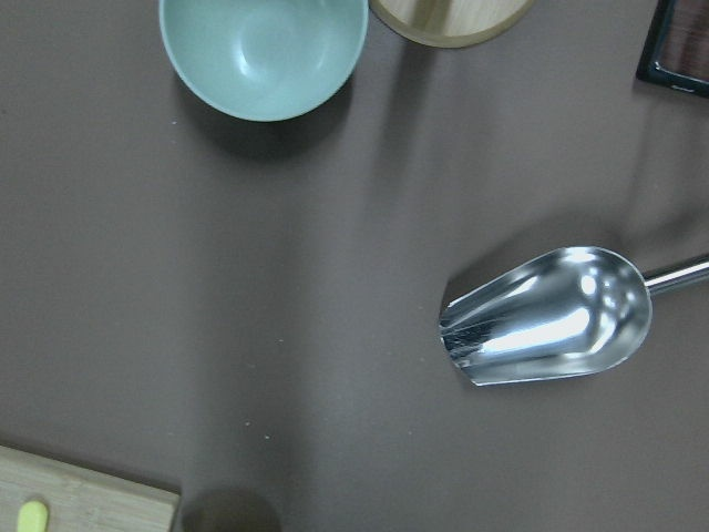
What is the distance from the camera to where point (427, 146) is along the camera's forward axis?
1.293 feet

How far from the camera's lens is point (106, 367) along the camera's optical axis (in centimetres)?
41.7

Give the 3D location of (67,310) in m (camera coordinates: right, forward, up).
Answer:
(-0.232, 0.411, -0.037)

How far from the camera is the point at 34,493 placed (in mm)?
415

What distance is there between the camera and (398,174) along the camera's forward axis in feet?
1.302

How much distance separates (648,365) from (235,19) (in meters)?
0.419

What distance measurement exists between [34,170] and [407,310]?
311 mm

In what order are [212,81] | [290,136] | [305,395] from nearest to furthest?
[212,81]
[290,136]
[305,395]

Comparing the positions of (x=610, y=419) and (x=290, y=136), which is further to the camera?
(x=610, y=419)

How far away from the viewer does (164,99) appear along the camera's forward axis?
39.0cm

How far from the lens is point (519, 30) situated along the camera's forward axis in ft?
1.257

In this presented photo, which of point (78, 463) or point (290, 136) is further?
point (78, 463)

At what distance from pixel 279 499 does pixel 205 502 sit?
63mm

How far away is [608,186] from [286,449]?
0.333 meters

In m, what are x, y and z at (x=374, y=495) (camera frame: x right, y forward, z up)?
(0.016, 0.432, -0.195)

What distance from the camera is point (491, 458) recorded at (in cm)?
42.8

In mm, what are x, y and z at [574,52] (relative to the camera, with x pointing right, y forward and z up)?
(164, 385, 159)

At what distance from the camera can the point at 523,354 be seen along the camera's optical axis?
0.396 m

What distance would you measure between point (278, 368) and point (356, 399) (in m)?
0.068

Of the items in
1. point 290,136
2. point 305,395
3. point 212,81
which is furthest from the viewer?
point 305,395

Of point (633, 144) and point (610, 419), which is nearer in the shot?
point (633, 144)

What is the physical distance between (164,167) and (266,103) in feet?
0.328

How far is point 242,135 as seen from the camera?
1.289 feet
